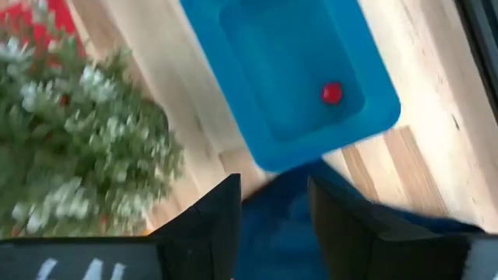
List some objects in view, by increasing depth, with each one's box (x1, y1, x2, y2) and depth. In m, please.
- green plant: [0, 1, 181, 237], 0.146 m
- red object: [322, 82, 343, 105], 0.252 m
- blue plastic tray: [181, 0, 401, 171], 0.267 m
- dark blue cloth: [234, 161, 480, 280], 0.290 m

